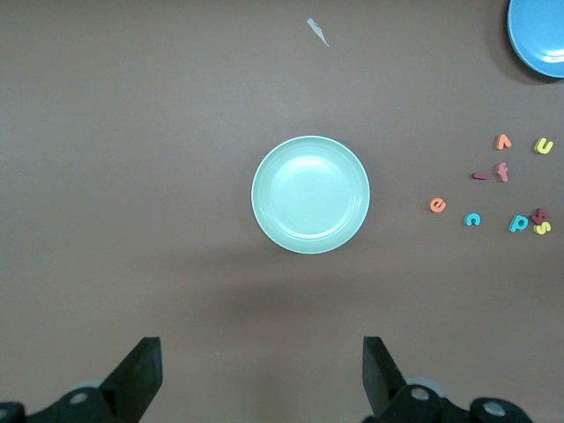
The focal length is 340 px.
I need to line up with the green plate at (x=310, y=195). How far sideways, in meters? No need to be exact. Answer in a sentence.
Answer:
The left/right displacement of the green plate at (x=310, y=195) relative to the tool tip is 0.05 meters to the right.
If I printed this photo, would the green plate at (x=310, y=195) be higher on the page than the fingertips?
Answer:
Yes.
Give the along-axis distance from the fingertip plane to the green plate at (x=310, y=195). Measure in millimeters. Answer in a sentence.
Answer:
Looking down the gripper's axis, the fingertips are behind the green plate at (x=310, y=195) by 433 millimeters.
